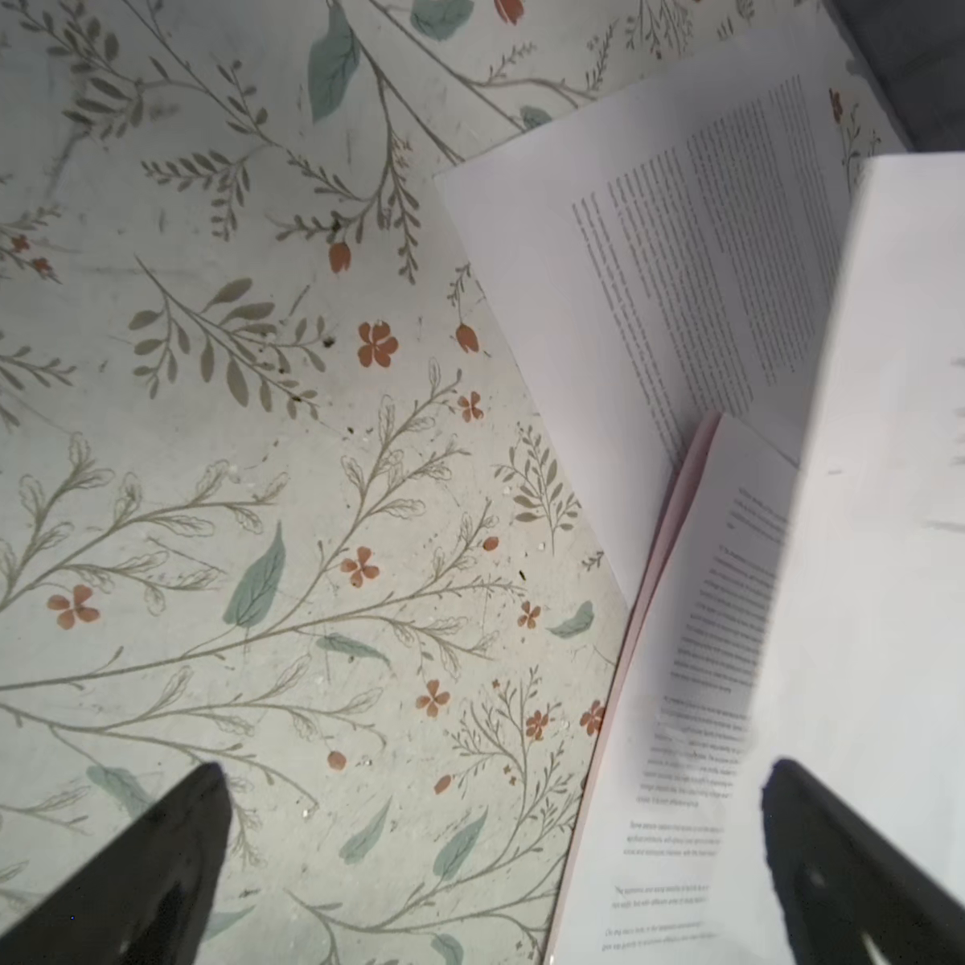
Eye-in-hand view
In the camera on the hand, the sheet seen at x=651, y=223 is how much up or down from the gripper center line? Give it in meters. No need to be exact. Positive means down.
-0.07

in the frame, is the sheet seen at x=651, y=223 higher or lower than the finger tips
higher

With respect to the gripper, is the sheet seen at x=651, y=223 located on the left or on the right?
right

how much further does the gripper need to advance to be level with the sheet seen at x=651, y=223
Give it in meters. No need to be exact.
0.24

